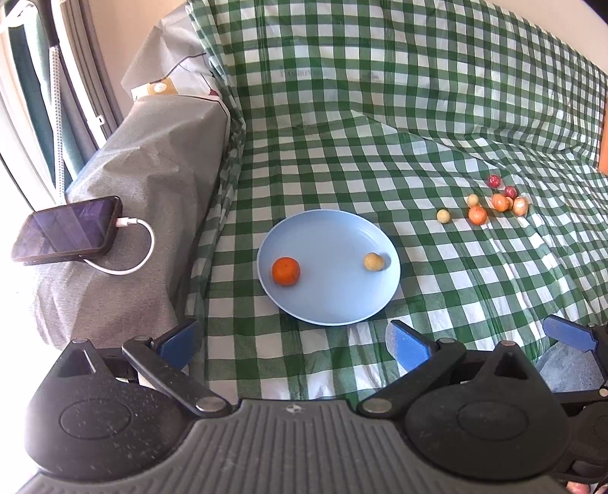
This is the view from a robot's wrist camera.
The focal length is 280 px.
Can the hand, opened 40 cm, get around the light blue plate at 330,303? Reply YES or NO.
YES
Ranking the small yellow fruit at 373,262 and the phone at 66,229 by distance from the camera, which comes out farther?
the small yellow fruit
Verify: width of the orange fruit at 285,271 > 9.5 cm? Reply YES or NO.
NO
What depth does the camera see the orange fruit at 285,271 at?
around 36.9 cm
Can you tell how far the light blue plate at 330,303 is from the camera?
around 36.6 cm
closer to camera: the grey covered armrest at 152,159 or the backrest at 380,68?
the grey covered armrest
